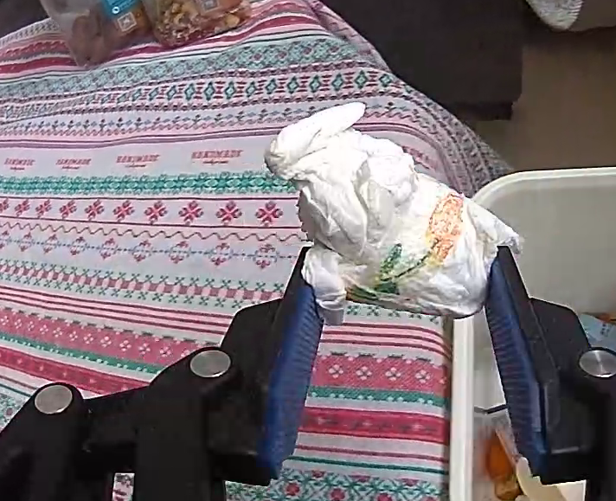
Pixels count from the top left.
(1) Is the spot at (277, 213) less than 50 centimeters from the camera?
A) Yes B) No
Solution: A)
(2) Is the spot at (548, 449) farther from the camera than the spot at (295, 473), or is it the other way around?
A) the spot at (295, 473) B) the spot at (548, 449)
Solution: A)
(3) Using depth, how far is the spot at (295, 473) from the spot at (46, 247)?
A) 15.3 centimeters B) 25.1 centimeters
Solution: B)
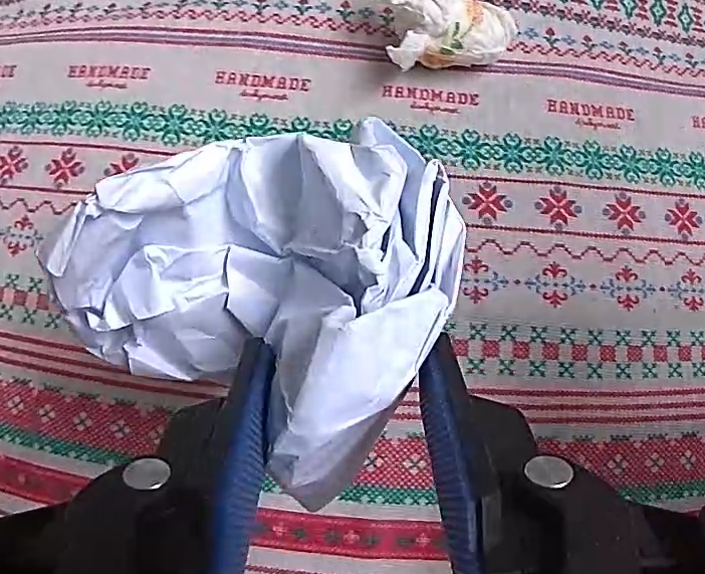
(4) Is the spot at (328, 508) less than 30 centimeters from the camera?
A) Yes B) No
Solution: A)
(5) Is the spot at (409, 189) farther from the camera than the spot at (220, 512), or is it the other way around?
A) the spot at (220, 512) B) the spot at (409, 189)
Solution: B)
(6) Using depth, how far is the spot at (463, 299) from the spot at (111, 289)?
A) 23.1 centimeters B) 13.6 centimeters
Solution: B)
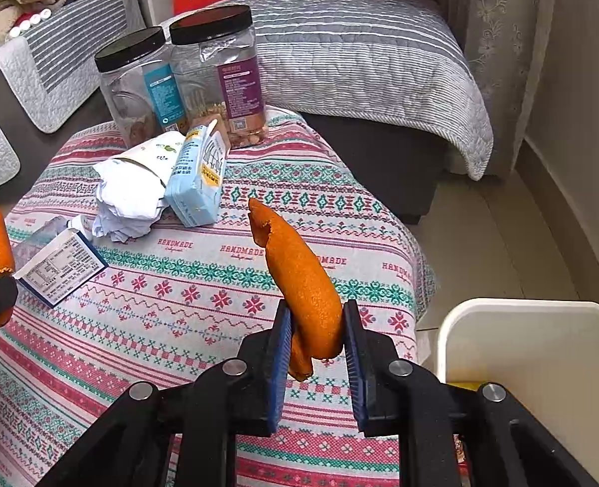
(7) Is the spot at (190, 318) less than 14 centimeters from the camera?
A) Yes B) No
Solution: B)
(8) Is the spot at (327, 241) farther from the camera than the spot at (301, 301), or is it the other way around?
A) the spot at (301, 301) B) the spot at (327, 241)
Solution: B)
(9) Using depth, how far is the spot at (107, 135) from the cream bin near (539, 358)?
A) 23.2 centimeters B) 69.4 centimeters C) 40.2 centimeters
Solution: B)
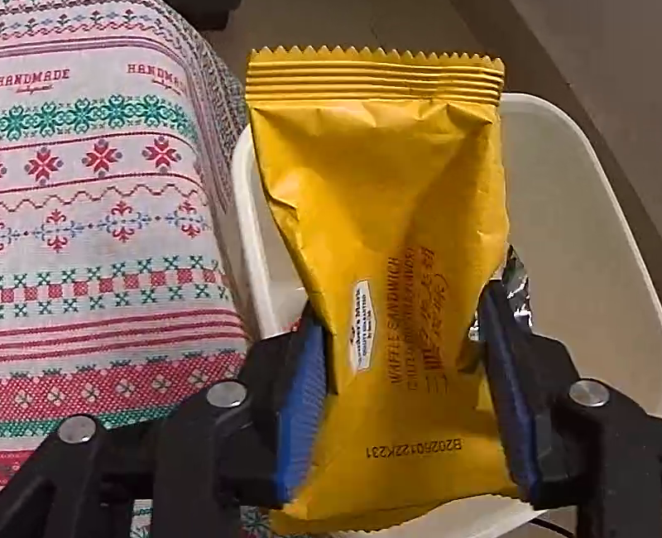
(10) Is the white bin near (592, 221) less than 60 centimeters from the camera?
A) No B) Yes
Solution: B)
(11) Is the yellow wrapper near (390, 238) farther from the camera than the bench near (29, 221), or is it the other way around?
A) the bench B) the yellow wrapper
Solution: A)
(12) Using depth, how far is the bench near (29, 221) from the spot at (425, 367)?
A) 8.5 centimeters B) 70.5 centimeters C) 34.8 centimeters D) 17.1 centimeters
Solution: D)
